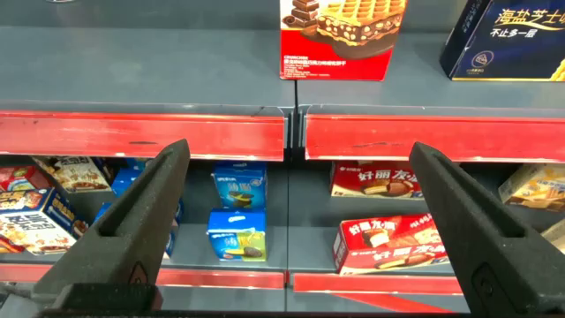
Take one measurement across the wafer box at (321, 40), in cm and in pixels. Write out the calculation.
Actual size ≈ 9.6 cm
Opposite edges: (281, 40), (395, 40)
Size in the image = 395 - 281 = 114 px
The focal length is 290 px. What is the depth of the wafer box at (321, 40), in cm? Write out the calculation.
Distance from the camera = focal length × actual size / size in the image = 290 × 9.6 / 114 = 24.4 cm
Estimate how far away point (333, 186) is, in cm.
64.3
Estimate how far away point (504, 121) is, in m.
0.240
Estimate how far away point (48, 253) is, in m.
0.571
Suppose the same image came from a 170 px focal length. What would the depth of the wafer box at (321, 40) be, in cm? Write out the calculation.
Distance from the camera = focal length × actual size / size in the image = 170 × 9.6 / 114 = 14.3 cm
